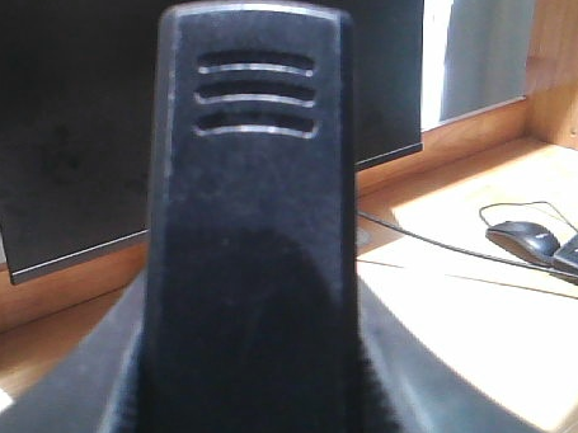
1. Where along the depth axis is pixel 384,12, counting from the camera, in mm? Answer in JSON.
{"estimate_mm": 751}
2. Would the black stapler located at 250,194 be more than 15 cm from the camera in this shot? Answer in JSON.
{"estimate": false}
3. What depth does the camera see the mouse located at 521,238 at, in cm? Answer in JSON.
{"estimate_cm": 89.5}
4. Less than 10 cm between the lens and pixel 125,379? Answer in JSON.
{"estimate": true}
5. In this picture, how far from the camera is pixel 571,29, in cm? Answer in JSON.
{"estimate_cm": 113.8}
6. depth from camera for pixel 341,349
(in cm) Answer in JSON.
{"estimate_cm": 8.9}
